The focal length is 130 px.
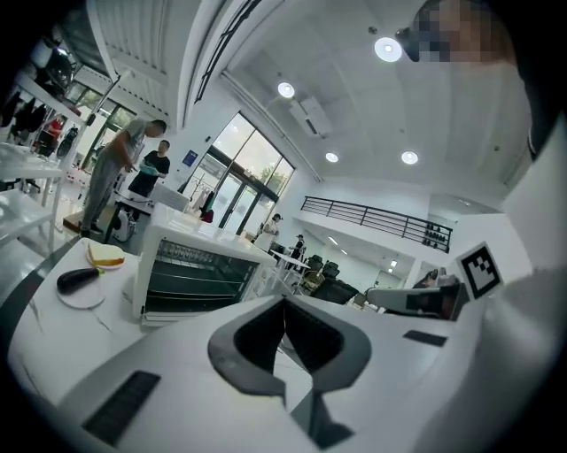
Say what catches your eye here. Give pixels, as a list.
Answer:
- wire rack (199, 276)

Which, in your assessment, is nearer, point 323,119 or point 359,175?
point 323,119

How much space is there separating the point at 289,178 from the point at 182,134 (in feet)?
14.518

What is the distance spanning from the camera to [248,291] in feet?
1.523

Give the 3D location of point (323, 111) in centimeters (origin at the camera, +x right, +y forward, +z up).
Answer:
(127.2, 320.3, 357.5)

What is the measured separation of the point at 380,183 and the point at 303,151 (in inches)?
133.36

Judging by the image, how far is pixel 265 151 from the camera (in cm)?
483.5

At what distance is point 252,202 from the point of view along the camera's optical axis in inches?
198.71

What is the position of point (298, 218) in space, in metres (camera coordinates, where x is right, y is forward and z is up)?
(0.723, 5.927, 0.498)

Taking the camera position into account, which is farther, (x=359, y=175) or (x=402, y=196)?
(x=359, y=175)

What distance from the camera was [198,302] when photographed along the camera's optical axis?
376 millimetres

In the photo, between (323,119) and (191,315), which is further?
(323,119)

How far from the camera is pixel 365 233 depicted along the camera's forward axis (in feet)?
13.849

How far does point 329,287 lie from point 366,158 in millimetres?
4964

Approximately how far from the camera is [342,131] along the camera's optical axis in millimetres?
3691

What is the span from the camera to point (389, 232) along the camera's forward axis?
3.759m

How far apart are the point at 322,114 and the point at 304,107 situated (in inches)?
24.22

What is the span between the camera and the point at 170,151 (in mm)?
2723
